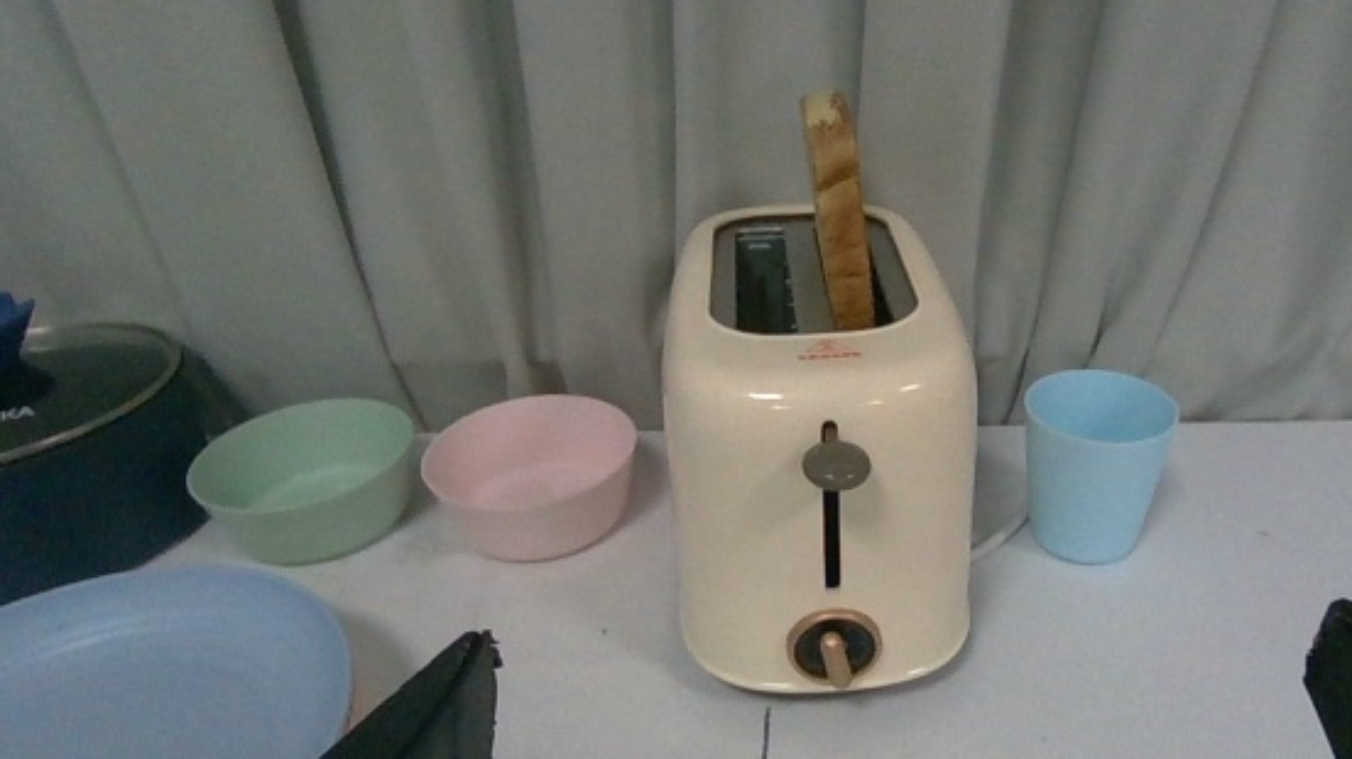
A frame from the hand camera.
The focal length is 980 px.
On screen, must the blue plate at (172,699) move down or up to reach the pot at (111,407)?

Up

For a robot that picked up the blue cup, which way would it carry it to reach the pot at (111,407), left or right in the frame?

Left

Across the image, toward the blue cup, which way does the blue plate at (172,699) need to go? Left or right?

Right

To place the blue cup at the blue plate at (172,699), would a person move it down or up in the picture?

Down

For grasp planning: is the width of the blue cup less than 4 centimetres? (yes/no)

No

